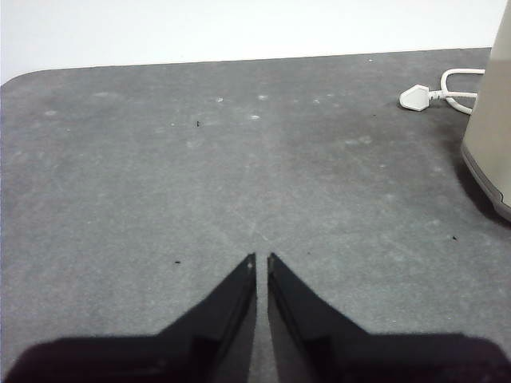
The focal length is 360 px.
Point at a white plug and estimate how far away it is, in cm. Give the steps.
Location: (417, 97)
Edge pixels: (412, 109), (417, 85)
Size in pixels = sqrt((417 - 412)^2 + (109 - 85)^2) = 25 px
Physical size: about 3.3 cm
Depth = focal length * physical size / size in pixels = 360 * 3.3 / 25 = 47.5 cm
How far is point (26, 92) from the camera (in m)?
0.585
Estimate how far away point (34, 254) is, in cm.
28.8
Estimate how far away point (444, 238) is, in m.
0.293
